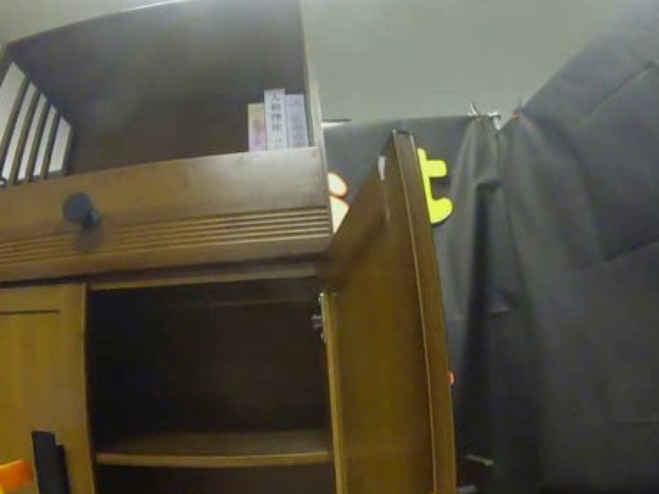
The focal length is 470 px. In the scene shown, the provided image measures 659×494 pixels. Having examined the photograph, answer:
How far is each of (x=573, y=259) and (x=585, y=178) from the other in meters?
0.215

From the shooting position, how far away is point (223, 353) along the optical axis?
0.786 m

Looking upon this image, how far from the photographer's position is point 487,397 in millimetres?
1104

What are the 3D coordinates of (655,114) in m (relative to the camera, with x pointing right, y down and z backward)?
(0.672, -0.334, -0.744)

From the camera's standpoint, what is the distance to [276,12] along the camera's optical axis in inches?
29.67

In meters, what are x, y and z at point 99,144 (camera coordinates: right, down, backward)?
(-0.550, -0.297, -0.999)

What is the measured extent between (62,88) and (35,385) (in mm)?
774

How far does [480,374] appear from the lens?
1.124 m

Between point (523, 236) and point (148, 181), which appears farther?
point (523, 236)

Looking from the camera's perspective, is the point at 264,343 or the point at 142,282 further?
the point at 264,343

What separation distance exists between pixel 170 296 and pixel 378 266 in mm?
381

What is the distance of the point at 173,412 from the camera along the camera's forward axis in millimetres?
746

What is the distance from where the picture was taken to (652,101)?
0.752 meters

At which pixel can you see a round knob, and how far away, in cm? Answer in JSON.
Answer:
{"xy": [81, 208], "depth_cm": 46.8}

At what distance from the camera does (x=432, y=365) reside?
0.617 ft

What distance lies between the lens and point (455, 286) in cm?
123.4

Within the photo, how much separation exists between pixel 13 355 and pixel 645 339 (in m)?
1.002

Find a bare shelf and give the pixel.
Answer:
(214, 447)

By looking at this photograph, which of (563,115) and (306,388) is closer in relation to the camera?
(306,388)
